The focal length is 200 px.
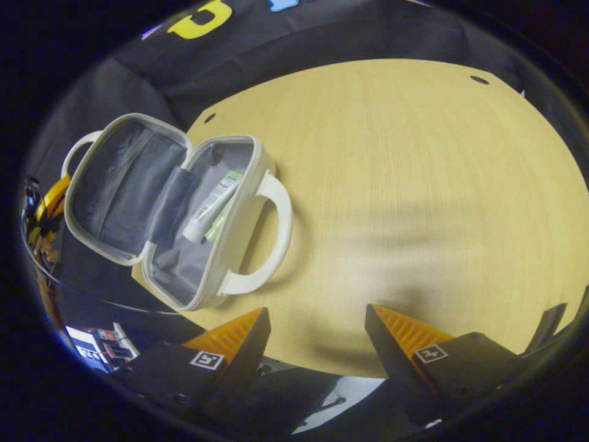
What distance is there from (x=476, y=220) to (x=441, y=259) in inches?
2.97

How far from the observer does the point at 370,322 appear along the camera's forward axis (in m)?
0.127

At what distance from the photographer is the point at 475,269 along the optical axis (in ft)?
0.481

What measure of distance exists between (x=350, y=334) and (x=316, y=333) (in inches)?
1.66

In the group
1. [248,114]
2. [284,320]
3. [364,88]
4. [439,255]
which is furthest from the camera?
[248,114]

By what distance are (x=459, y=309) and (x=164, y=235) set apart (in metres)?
0.476

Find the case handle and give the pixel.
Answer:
[283, 227]

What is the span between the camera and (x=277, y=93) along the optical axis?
44.5cm

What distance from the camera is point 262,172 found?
0.234 meters

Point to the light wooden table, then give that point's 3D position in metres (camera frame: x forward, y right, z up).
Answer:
(442, 184), at (0.197, 0.190, 0.056)

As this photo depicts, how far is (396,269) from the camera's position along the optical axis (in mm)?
194

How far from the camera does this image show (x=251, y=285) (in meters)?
0.197

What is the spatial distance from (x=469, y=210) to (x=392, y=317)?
0.604ft

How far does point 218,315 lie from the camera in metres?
0.276

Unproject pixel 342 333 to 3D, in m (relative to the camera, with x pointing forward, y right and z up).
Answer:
(0.192, 0.053, -0.150)

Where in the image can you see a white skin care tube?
(212, 205)

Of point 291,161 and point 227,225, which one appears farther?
point 291,161

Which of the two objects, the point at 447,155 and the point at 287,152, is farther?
the point at 287,152

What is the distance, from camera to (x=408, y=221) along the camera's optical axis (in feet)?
0.675

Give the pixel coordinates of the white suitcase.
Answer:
(240,184)

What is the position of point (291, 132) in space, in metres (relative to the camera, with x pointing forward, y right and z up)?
(0.343, -0.010, 0.193)
